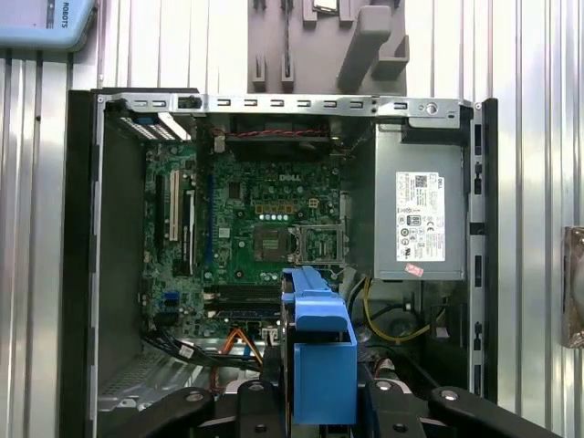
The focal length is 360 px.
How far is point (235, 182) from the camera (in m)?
0.452
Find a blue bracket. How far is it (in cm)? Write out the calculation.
Pixel: (325, 365)
Edge pixels: (294, 348), (355, 342)
Span in pixels = √((355 − 294)² + (348 − 342)²) = 61 px
Actual span ≈ 2.1 cm
Depth = focal length × actual span ÷ span in pixels = 360 × 2.1 ÷ 61 = 12.4 cm
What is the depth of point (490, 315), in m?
0.299
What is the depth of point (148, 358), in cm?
42.3
